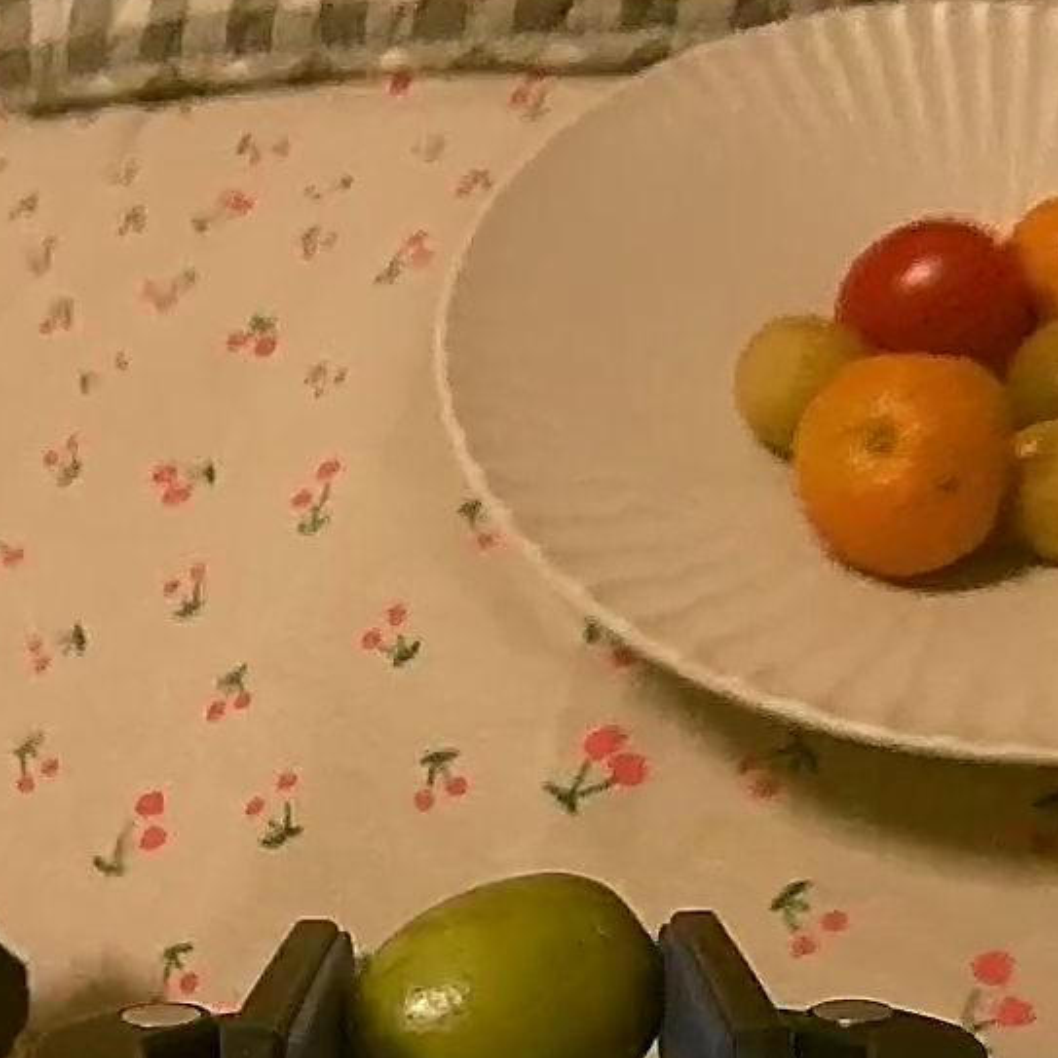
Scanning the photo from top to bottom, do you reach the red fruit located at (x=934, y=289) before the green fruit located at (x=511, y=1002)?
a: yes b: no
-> a
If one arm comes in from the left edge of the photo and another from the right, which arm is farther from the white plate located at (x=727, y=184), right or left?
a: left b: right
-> a
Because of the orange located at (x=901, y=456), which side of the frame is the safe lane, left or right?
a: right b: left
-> b
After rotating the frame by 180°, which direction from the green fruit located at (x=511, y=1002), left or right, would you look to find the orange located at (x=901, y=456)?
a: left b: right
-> a
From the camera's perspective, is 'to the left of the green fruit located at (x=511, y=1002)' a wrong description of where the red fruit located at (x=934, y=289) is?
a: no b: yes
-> b
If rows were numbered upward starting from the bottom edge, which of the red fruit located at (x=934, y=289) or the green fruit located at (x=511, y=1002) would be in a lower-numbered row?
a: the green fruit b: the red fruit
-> a
